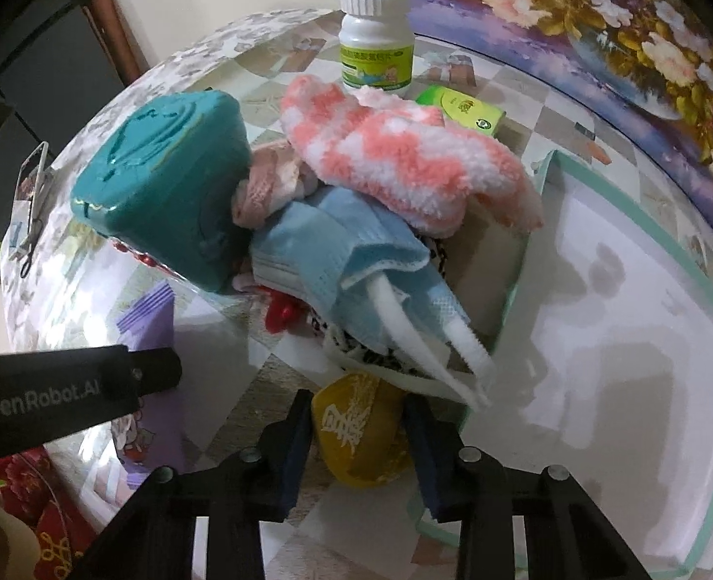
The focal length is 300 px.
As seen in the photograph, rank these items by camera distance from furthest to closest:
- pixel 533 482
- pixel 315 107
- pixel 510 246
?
pixel 510 246 > pixel 315 107 > pixel 533 482

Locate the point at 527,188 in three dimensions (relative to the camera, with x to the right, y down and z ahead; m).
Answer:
(0.047, -0.029, 0.071)

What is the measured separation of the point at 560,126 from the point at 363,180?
266mm

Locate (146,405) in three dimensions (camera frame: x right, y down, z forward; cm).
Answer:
(-9.2, 4.8, 10.1)

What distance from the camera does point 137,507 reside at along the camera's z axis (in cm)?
4.3

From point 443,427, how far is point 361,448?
0.033 metres

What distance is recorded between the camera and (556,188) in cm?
17.3

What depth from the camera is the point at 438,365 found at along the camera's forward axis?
3.12 inches

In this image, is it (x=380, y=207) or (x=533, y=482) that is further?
(x=380, y=207)

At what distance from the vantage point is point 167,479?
0.057 metres

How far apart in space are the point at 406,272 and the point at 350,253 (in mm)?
16

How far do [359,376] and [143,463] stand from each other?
0.347 feet

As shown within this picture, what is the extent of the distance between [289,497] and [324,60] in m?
0.364

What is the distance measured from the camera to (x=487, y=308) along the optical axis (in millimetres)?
147

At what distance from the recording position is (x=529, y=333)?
0.449ft

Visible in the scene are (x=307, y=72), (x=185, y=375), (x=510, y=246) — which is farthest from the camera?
(x=307, y=72)

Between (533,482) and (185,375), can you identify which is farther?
(185,375)

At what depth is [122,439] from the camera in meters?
0.091

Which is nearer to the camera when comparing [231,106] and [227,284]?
[231,106]

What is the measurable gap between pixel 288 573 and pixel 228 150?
0.197m

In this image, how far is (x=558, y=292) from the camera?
14.5 centimetres

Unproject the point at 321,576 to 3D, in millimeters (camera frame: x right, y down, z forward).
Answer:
(-17, 135, 94)

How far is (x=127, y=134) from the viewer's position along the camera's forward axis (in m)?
0.096
